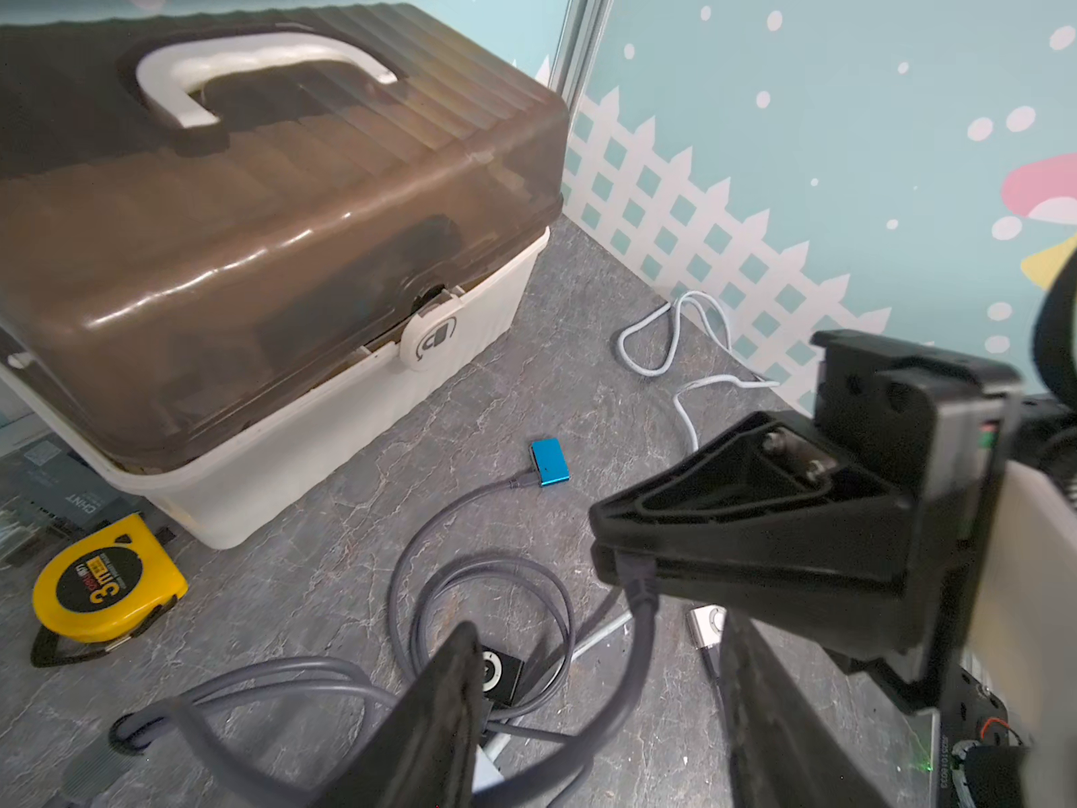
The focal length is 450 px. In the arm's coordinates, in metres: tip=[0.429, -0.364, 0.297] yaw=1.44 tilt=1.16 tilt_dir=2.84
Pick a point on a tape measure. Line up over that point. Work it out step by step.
Tape measure: at (107, 587)
Going straight down, the gripper lands at: (445, 726)
Error right in the image ≈ -0.204 m
Error up in the image ≈ 0.059 m
Image right, in the arm's axes = (cos(yaw), sin(yaw)) = (cos(1.44), sin(1.44)) = (0.130, 0.991)
Image up, in the arm's axes = (-sin(yaw), cos(yaw)) = (-0.991, 0.130)
Move = error right · image right + error up · image up = -0.204 · (0.130, 0.991) + 0.059 · (-0.991, 0.130) = (-0.085, -0.194) m
New position = tip + move = (0.429, -0.364) + (-0.085, -0.194) = (0.344, -0.558) m
Length of the move = √((-0.085)² + (-0.194)²) = 0.212 m
Lined up to begin with (within 0.02 m)? 0.212 ≥ 0.02, so no
